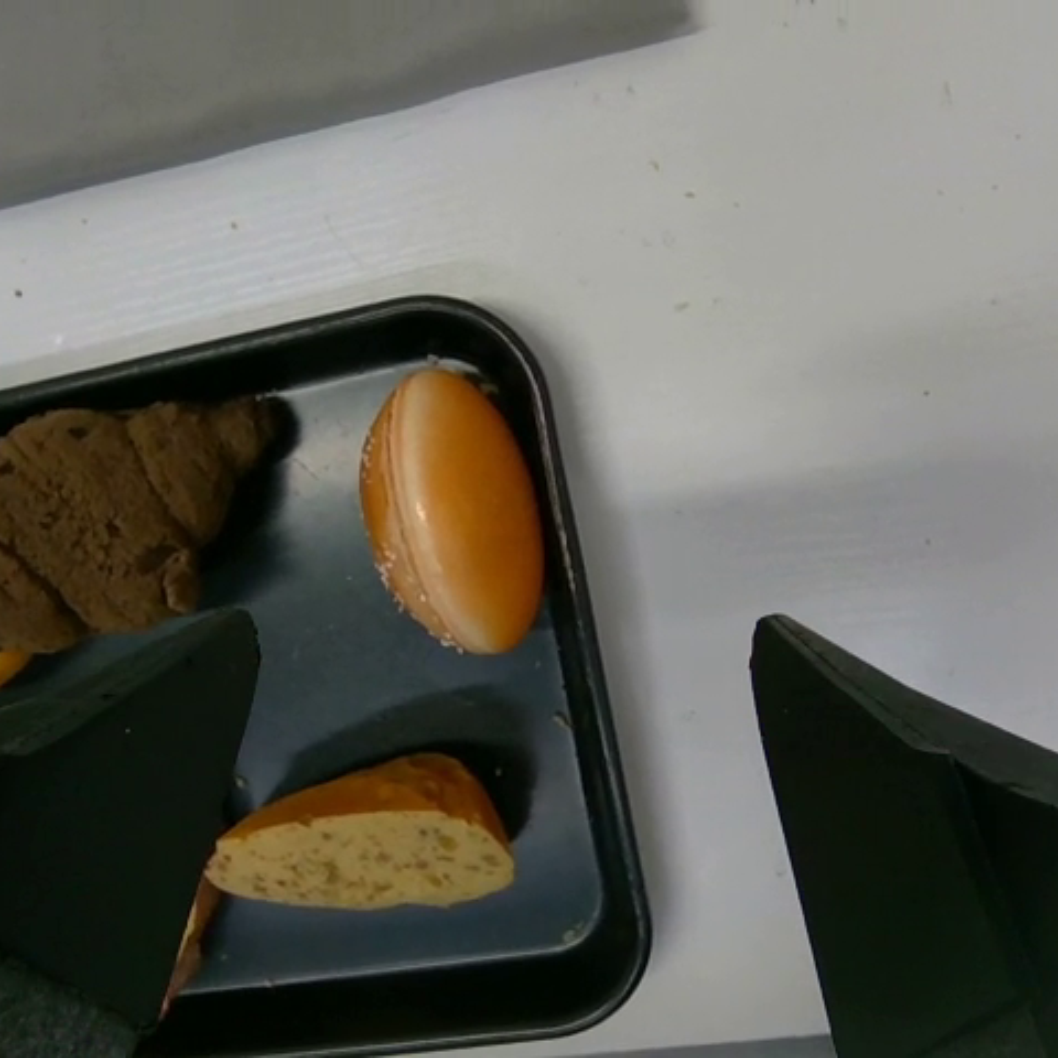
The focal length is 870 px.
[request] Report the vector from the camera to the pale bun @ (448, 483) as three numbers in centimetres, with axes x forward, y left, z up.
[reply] [23.5, 2.3, 1.0]
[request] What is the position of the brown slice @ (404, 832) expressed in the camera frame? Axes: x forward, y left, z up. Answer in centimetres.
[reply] [25.7, 3.8, -9.2]
